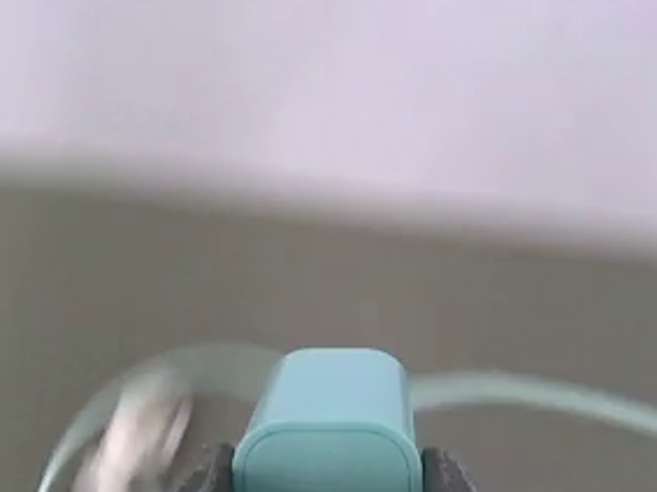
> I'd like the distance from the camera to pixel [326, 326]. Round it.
roughly 42cm
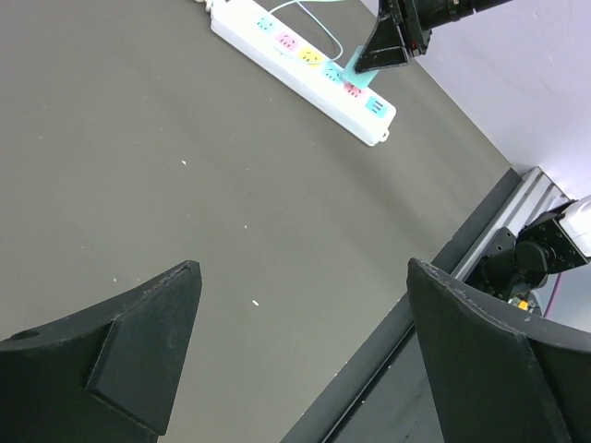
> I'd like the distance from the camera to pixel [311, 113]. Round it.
roughly 54cm
